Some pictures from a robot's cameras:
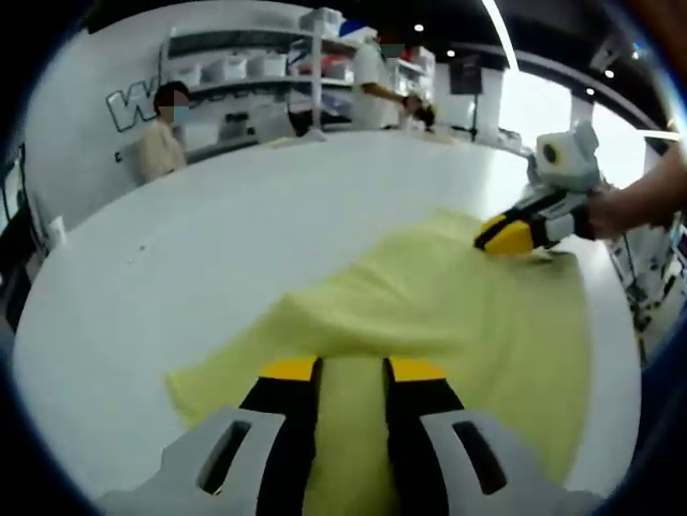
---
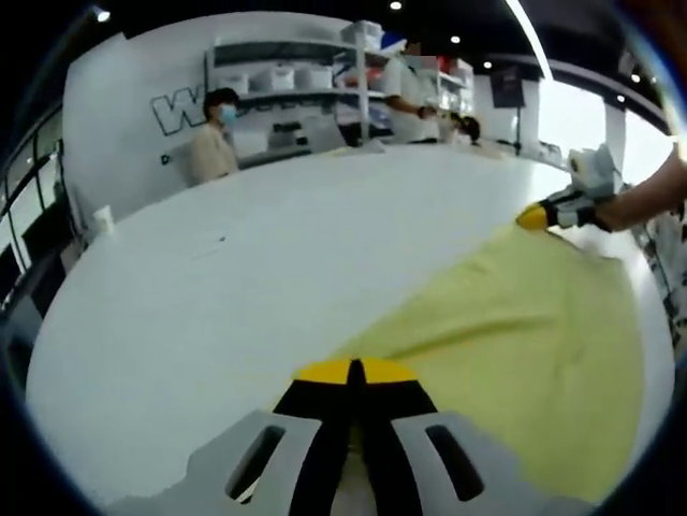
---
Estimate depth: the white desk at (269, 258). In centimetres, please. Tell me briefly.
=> Estimated at 23 centimetres.
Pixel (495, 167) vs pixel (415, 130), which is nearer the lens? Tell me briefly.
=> That would be pixel (495, 167).
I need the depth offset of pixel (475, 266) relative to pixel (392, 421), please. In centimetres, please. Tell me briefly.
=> 13 centimetres.
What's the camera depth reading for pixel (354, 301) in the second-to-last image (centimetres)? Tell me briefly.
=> That's 16 centimetres.
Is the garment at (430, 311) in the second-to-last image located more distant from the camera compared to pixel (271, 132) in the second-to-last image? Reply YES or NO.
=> NO
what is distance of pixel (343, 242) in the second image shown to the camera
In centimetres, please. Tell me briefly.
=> About 25 centimetres from the camera.
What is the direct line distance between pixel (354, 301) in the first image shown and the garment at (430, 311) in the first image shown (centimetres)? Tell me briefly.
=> Around 6 centimetres, point to point.
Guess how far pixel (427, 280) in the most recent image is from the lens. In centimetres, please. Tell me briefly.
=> Around 18 centimetres.
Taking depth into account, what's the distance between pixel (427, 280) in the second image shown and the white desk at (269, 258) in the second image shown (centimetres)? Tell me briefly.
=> Best guess: 16 centimetres.
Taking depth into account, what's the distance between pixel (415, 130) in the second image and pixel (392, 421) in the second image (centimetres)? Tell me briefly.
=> Straight line: 163 centimetres.
